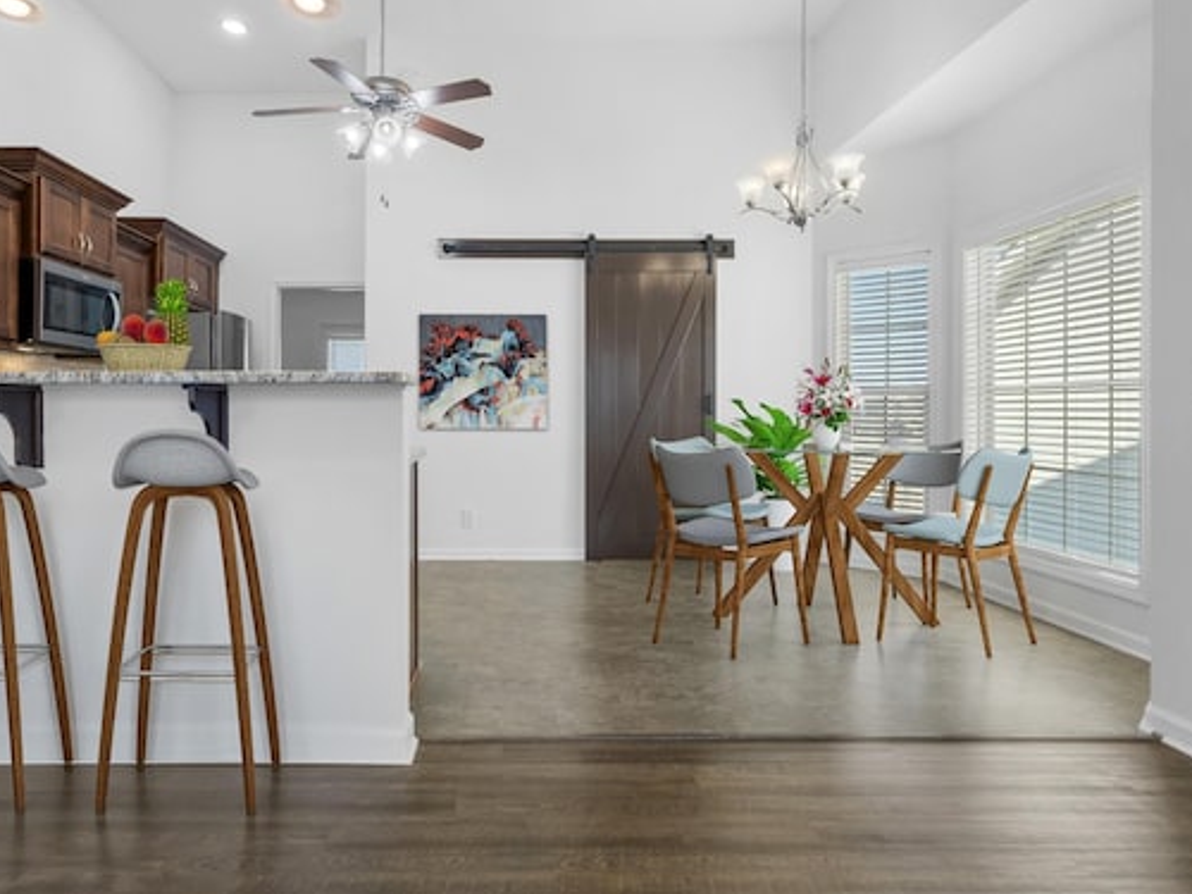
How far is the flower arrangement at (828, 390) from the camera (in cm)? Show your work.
Endpoints: (828, 359), (828, 428)
Physical size ~ 33.1 cm
Size in pixels = 428 - 359 = 69 px
Focal length ~ 760 px
Depth = focal length * physical size / size in pixels = 760 * 33.1 / 69 = 364.6 cm
